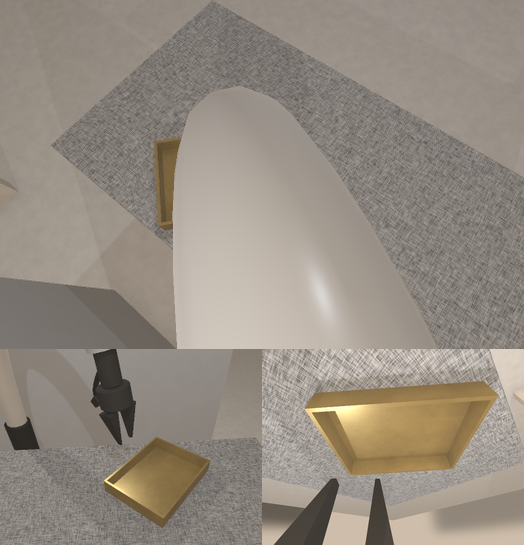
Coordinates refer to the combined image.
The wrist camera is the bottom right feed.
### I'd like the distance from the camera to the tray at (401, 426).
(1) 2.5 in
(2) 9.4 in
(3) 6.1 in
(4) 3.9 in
(2)

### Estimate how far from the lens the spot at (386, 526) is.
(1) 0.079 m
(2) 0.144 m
(1)

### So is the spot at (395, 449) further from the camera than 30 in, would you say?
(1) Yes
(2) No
(2)

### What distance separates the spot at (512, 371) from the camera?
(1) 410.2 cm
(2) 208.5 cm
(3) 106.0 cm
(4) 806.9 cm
(3)

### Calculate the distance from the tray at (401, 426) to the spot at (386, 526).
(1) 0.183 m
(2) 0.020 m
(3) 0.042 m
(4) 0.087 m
(1)

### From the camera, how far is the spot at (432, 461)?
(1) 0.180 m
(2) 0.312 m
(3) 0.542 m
(2)

